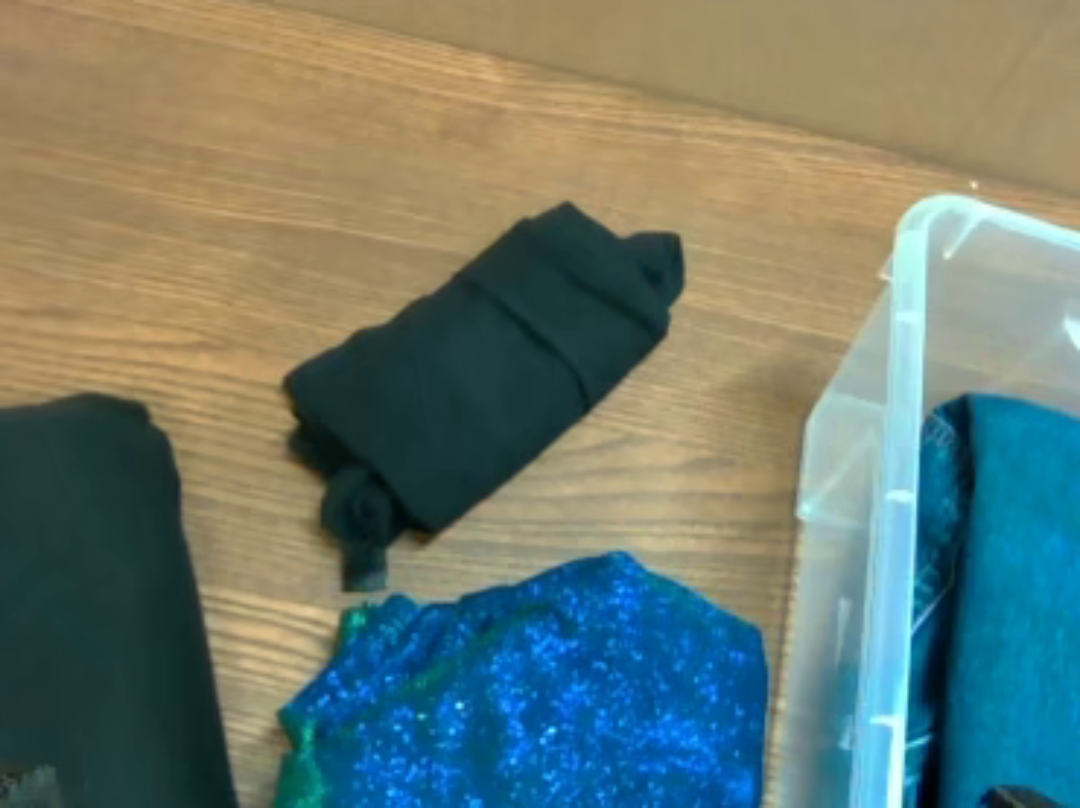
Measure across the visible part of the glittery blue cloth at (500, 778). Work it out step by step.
Real span ≈ 17.4 cm
Opposite edges: (281, 778), (760, 778)
Span in the image = 760 - 281 = 479 px
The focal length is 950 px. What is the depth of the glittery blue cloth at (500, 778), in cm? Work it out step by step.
Depth = focal length * real span / span in the image = 950 * 17.4 / 479 = 34.5 cm
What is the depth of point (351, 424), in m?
0.410
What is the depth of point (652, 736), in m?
0.346
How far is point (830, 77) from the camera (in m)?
0.576
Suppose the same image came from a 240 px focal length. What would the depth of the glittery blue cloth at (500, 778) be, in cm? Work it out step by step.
Depth = focal length * real span / span in the image = 240 * 17.4 / 479 = 8.7 cm
